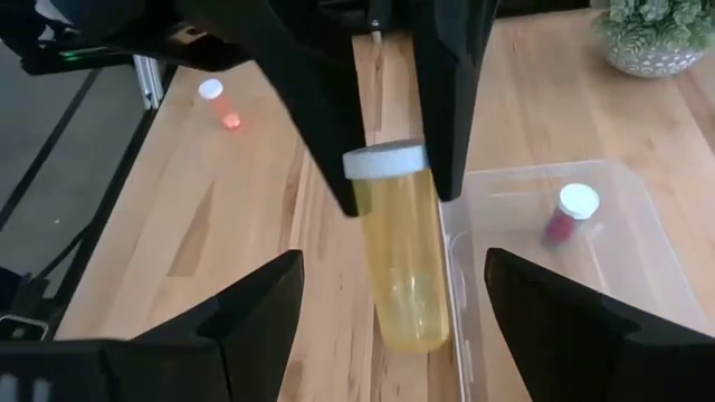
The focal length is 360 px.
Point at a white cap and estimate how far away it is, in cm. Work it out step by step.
Position in the image: (388, 160)
Edges: (344, 167), (424, 153)
Size in pixels = √((424 - 344)² + (167 - 153)²) = 81 px
Actual size ≈ 2.3 cm
Depth = focal length · actual size / size in pixels = 360 · 2.3 / 81 = 10.2 cm
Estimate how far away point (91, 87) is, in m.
2.00
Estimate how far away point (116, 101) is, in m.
1.91
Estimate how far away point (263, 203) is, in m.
0.39
